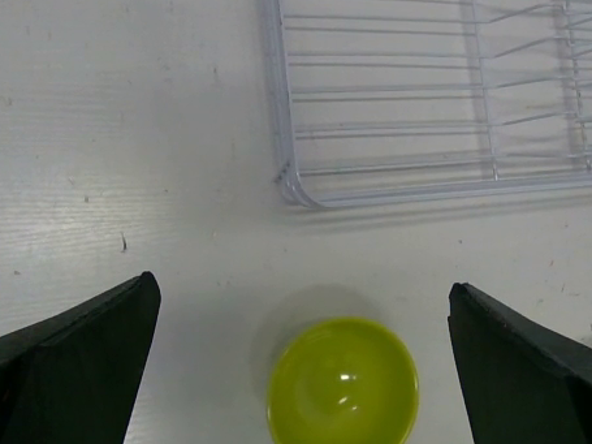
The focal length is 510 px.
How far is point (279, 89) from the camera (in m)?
0.405
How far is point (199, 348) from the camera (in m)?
0.374
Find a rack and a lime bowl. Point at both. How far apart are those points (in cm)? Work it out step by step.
Rack: at (487, 55), depth ≈ 47.4 cm
Lime bowl: at (342, 400), depth ≈ 39.0 cm
Offset in the image plane ≈ 32.5 cm
Depth offset = 47.4 - 39.0 = 8.4 cm
Distance = √(offset in the image plane² + depth offset²) = √(32.5² + 8.4²) = 33.6 cm
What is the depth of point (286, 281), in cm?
39.8
